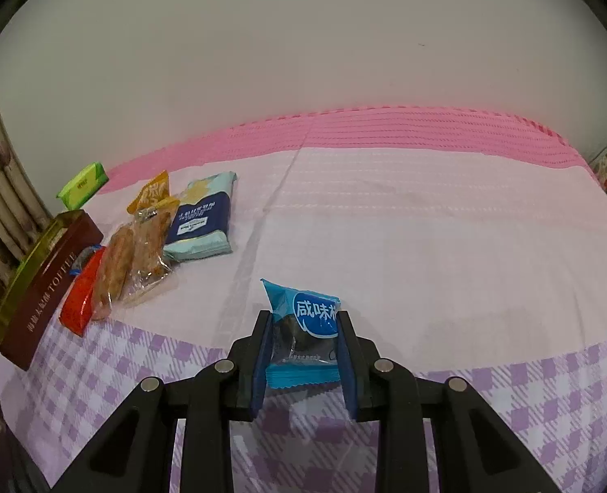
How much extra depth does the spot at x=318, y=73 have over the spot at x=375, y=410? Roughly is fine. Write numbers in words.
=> twenty-eight centimetres
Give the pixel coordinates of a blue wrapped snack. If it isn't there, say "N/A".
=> x=305, y=336
